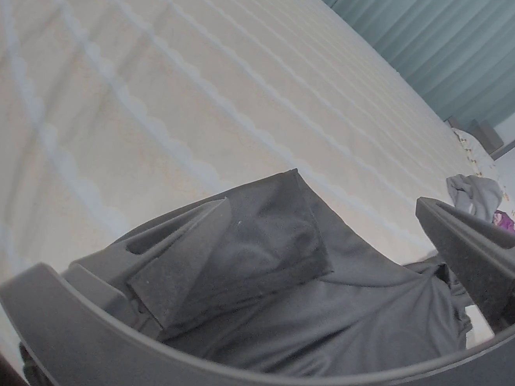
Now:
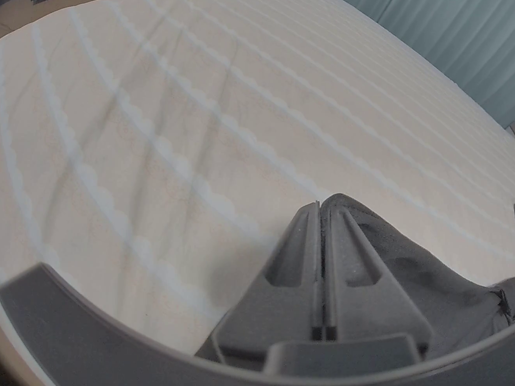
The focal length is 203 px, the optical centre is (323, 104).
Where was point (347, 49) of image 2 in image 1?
[292, 17]
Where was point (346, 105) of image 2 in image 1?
[280, 56]
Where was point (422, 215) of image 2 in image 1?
[347, 161]
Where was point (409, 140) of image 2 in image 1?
[341, 98]
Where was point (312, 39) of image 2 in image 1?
[258, 1]
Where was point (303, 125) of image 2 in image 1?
[233, 60]
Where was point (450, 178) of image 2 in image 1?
[380, 139]
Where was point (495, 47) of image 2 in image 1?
[439, 45]
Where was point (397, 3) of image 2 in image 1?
out of view
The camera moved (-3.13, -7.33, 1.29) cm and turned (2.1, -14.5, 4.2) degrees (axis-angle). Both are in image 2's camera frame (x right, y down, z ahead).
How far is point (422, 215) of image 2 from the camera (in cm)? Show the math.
Same point in image 1: (347, 161)
Lens distortion: too large to triangulate
Depth by eye ≈ 25.6 cm
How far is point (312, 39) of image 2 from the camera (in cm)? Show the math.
Same point in image 1: (258, 1)
Lens distortion: too large to triangulate
Depth by eye ≈ 49.3 cm
